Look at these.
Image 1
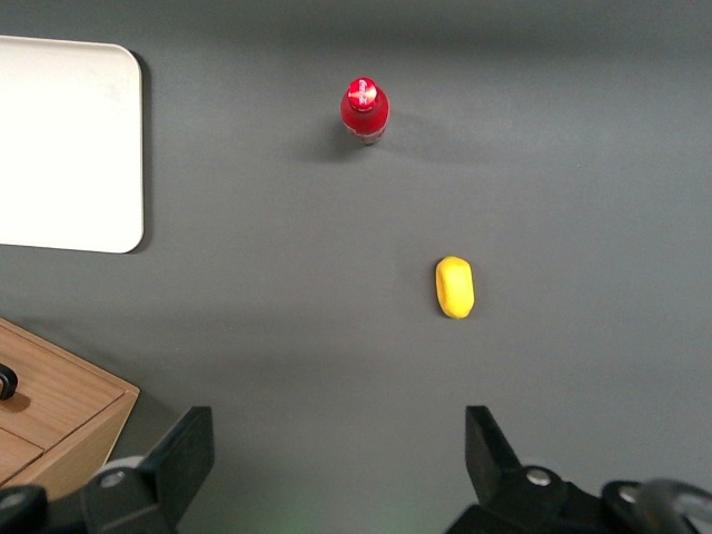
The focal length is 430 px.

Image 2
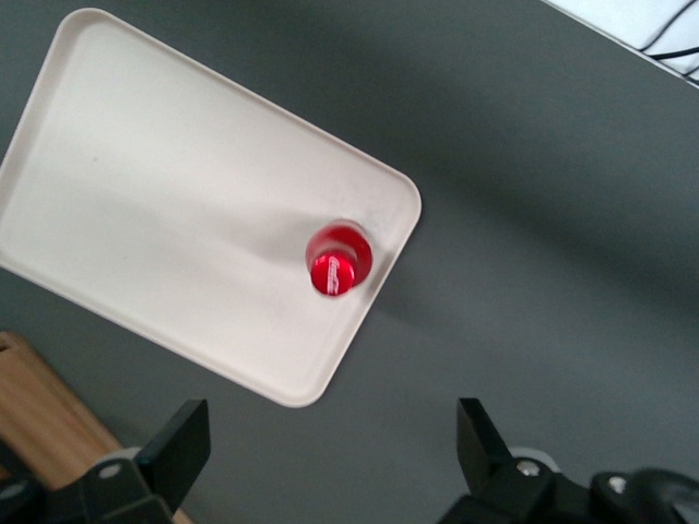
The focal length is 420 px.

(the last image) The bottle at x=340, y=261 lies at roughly 10.0 in from the camera.
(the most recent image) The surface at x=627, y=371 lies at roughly 18.0 in from the camera.
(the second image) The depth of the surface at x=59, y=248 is 16.7 in.
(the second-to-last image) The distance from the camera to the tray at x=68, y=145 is 22.2 in.
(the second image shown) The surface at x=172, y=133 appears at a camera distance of 16.2 in.
